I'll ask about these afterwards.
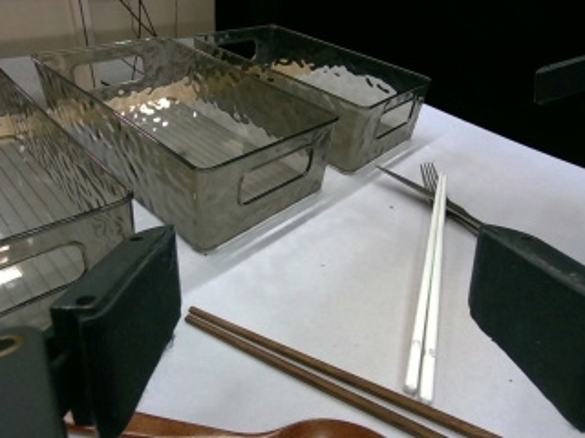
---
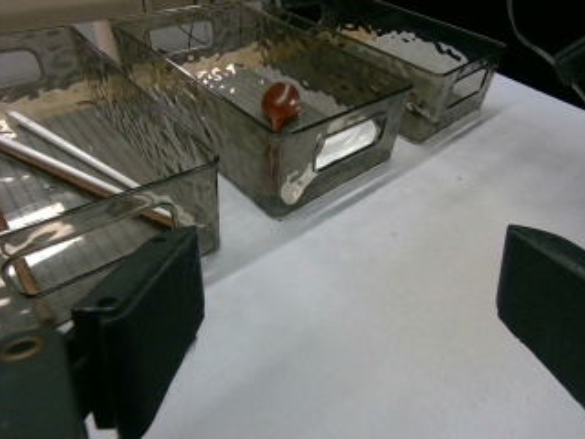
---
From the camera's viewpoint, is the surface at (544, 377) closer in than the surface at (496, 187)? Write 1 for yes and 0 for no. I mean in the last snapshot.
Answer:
1
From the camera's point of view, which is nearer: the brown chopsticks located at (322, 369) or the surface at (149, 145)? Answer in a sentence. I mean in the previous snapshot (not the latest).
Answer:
In the comparison between the brown chopsticks located at (322, 369) and the surface at (149, 145), the closer to the camera is the brown chopsticks located at (322, 369).
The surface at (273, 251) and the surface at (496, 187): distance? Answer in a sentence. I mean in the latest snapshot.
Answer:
The Euclidean distance from the surface at (273, 251) to the surface at (496, 187) measures 22.8cm.
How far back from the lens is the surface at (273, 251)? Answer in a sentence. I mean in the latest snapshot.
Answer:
The camera sees the surface at (273, 251) at a depth of 28.9cm.
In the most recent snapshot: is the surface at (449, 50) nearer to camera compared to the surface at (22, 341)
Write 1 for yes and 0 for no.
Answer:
0
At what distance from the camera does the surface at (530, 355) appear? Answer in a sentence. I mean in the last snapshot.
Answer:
The camera is separated from the surface at (530, 355) by 23.8cm.
